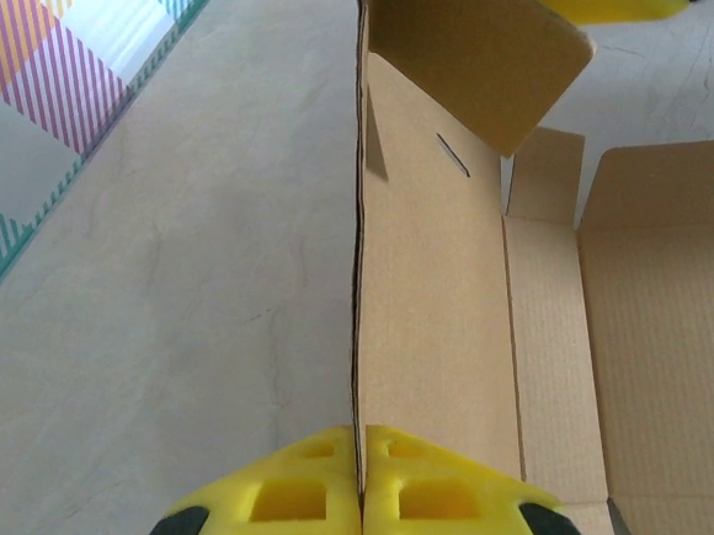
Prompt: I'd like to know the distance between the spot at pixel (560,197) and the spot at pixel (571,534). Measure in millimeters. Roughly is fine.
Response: 247

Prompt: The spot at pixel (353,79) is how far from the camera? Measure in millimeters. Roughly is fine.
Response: 410

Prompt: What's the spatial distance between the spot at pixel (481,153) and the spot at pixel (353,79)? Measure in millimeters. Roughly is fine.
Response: 198

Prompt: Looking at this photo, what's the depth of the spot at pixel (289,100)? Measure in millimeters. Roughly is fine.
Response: 422

